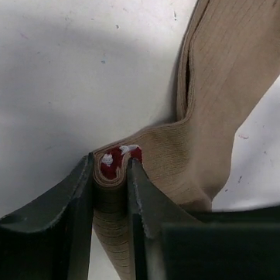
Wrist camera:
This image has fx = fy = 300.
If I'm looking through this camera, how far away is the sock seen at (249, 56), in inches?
The sock seen at (249, 56) sits 7.7 in from the camera.

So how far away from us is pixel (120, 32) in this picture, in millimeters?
Relative to the camera, pixel (120, 32) sits at a depth of 139 mm.

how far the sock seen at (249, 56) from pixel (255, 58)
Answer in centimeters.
distance from the sock seen at (249, 56) to pixel (255, 58) is roughly 0.6 cm

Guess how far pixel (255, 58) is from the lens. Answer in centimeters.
Relative to the camera, pixel (255, 58) sits at a depth of 19.9 cm.

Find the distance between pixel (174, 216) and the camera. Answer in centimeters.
Pixel (174, 216) appears at a camera distance of 8.0 cm.

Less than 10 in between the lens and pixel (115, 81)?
yes

